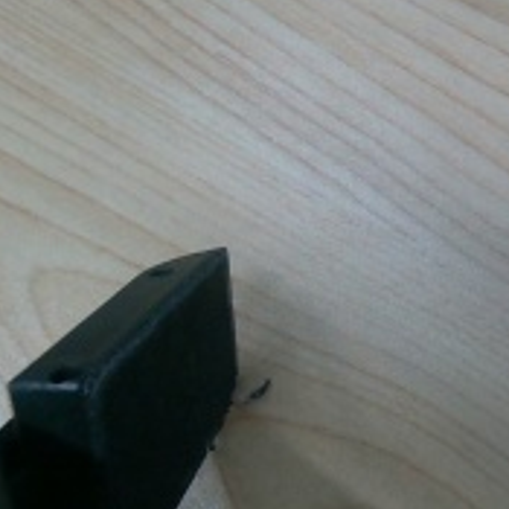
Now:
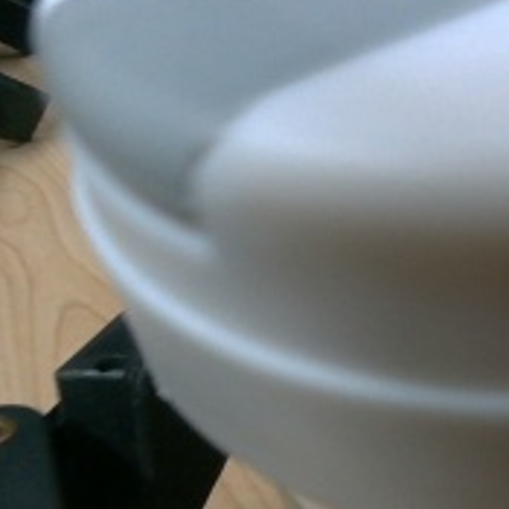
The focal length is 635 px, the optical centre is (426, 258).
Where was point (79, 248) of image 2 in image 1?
out of view
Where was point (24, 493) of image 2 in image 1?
on the gripper
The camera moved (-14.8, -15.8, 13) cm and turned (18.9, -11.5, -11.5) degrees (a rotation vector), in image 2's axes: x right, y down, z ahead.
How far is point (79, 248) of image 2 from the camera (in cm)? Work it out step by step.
In image 1: out of view, so can't triangulate
Estimated depth ~ 20.8 cm
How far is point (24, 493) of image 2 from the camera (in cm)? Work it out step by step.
In image 1: it moves with the camera, so can't triangulate
Estimated depth ~ 5.6 cm
